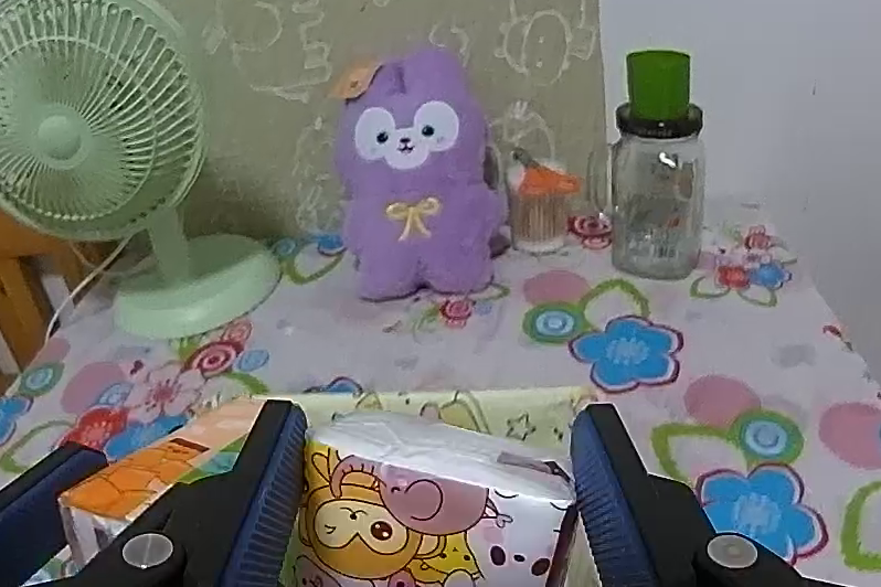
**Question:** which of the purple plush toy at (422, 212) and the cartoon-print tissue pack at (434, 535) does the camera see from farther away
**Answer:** the purple plush toy

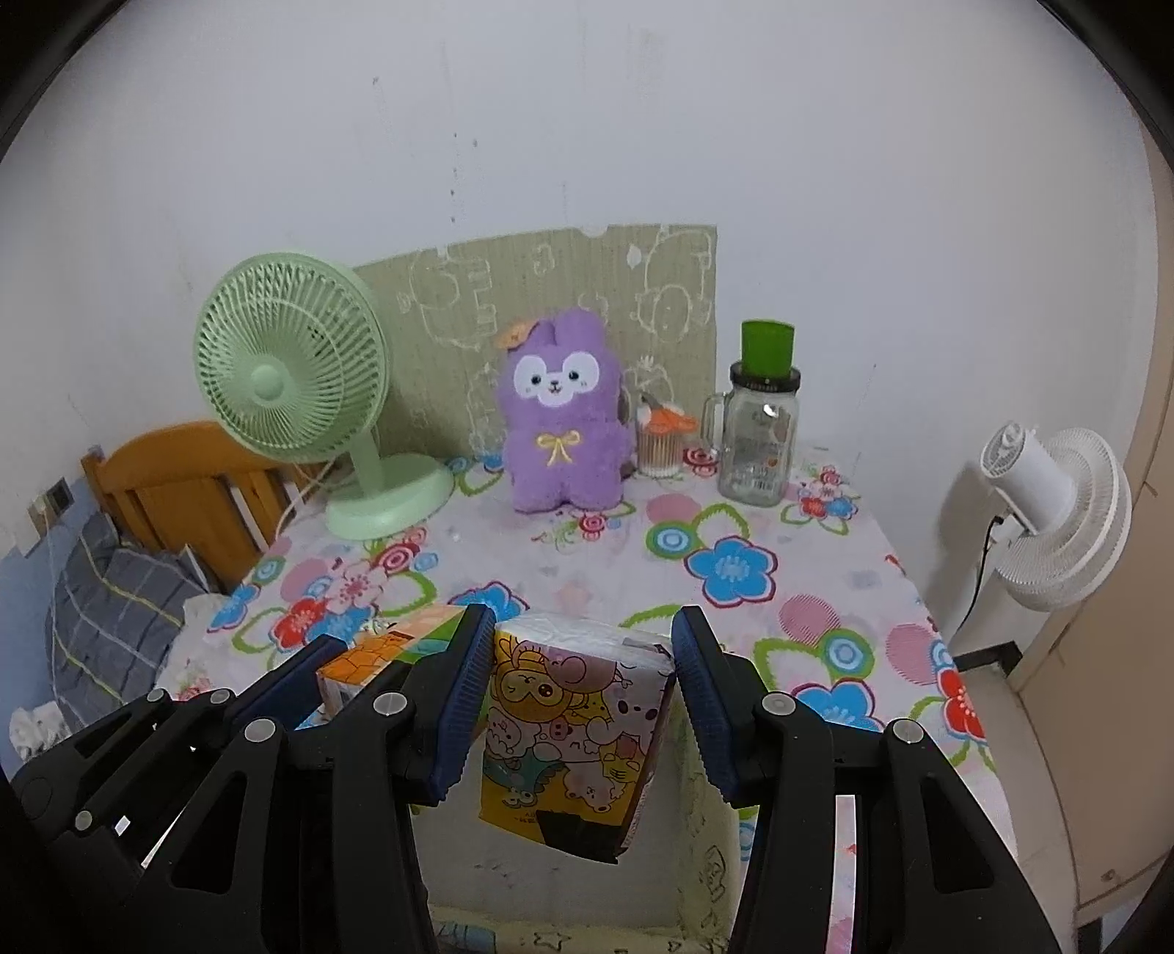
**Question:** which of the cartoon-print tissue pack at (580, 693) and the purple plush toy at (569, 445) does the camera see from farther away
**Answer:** the purple plush toy

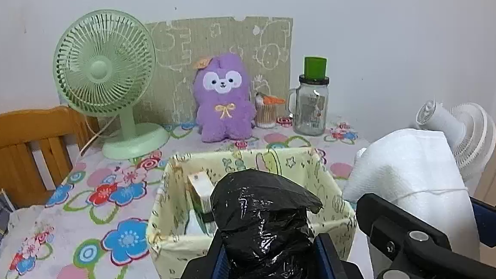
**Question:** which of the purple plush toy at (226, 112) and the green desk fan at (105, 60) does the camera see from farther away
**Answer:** the purple plush toy

